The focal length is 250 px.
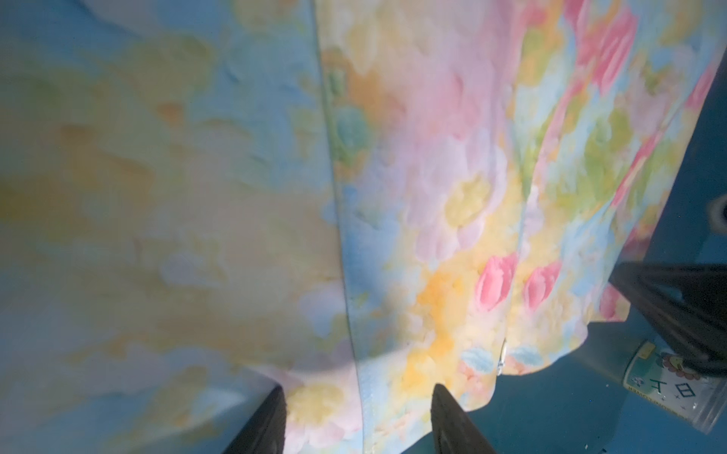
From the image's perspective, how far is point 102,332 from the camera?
63 millimetres

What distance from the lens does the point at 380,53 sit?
0.066 meters

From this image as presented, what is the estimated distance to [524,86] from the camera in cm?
9.7

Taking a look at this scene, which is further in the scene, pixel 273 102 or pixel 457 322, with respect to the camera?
pixel 457 322

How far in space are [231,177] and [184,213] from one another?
0.014m

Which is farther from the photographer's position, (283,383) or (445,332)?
(445,332)

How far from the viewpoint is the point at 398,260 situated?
0.096 meters

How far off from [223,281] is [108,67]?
50mm

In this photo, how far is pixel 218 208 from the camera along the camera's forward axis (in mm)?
66

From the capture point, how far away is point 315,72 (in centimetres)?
6.3

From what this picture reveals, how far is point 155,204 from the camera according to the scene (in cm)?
6.0

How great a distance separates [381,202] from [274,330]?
0.171ft

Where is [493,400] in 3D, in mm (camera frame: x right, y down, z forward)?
(98, 112, 185)

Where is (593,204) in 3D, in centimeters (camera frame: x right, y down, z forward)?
(14.1, -1.8, 15.3)

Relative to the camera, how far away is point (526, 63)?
9.4 cm

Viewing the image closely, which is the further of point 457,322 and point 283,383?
point 457,322

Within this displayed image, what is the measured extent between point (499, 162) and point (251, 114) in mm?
90

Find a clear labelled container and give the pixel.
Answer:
(668, 381)
